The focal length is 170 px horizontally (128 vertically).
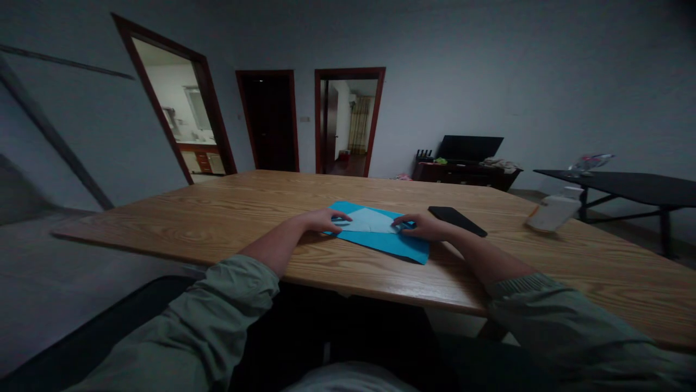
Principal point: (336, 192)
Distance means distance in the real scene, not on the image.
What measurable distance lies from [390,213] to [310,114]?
2381 millimetres

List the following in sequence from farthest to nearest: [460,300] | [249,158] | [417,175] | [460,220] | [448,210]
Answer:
[249,158], [417,175], [448,210], [460,220], [460,300]

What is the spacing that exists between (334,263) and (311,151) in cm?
252.9

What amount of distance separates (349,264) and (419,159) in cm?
244.0

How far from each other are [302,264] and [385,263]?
154 millimetres

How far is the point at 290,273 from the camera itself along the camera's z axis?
29.8 centimetres

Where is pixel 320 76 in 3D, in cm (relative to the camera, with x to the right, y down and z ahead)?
(-20.0, -190.3, 209.0)

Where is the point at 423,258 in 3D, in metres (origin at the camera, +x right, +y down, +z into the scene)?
(0.170, 0.167, 0.332)

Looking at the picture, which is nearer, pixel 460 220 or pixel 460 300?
pixel 460 300

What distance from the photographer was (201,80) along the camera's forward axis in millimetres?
1826

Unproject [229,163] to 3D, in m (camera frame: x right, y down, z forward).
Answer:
(-1.536, -0.567, 2.433)

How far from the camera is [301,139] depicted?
2486mm

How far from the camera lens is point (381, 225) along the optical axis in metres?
0.441

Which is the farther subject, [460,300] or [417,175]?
[417,175]

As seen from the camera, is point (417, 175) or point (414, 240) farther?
point (417, 175)

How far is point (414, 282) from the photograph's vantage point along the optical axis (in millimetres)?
283

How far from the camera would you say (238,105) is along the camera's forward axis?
2325 mm

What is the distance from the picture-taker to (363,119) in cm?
551.5

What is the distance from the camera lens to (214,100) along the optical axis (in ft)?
6.483

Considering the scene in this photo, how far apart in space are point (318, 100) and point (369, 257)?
2569mm

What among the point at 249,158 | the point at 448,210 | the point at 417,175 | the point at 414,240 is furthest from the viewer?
the point at 249,158

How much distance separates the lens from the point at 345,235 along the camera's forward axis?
402mm

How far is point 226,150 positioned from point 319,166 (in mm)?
1335
